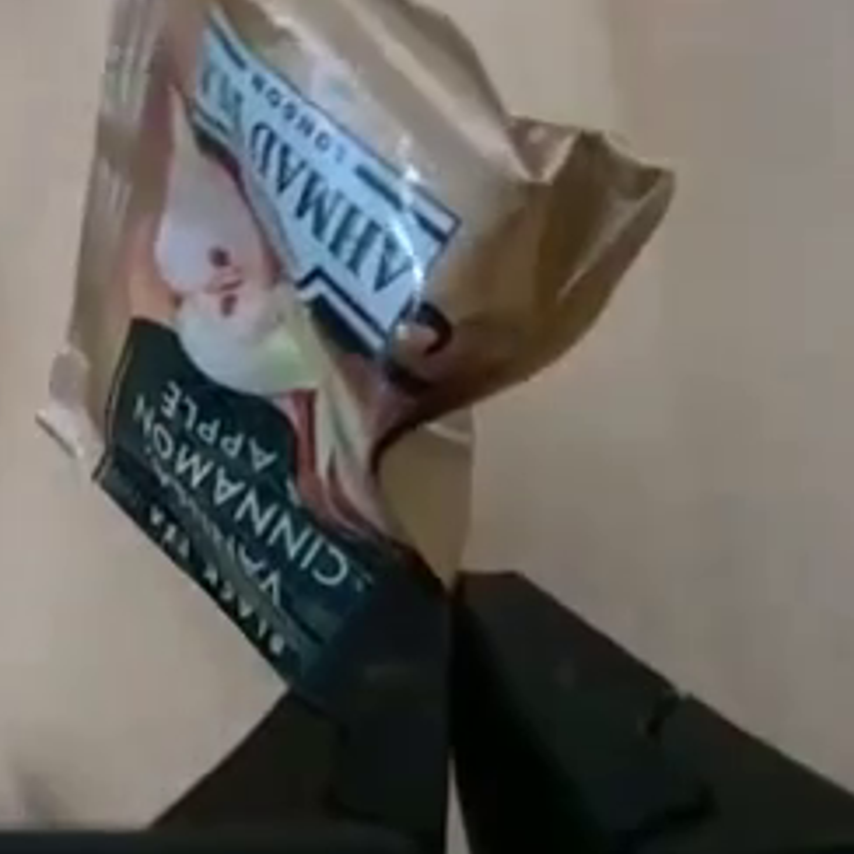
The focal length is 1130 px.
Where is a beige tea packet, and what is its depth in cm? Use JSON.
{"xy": [365, 239], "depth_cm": 10.6}
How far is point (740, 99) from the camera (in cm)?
14.3
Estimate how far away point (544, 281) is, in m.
0.102
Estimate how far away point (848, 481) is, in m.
0.118
